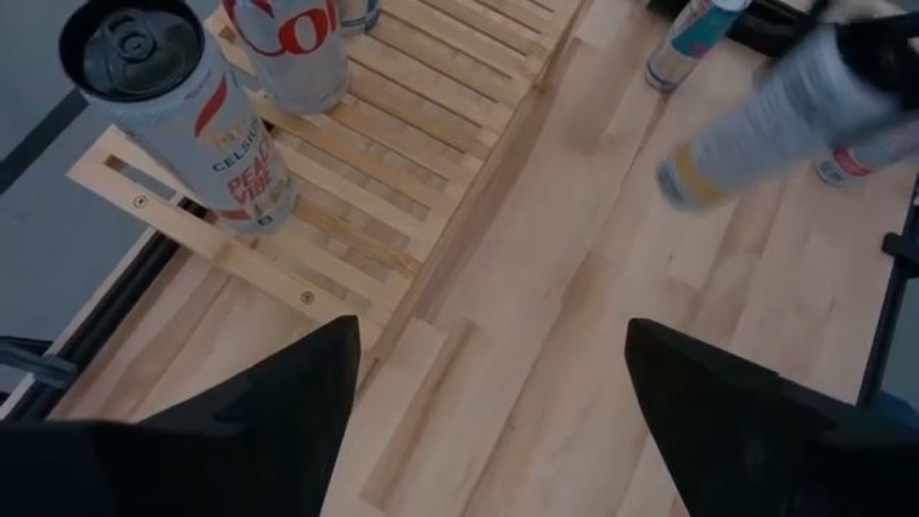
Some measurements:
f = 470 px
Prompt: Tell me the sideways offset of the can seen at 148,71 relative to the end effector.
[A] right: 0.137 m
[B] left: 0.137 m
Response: B

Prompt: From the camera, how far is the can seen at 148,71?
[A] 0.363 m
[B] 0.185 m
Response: B

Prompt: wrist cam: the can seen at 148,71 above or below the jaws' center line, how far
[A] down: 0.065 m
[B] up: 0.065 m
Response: B

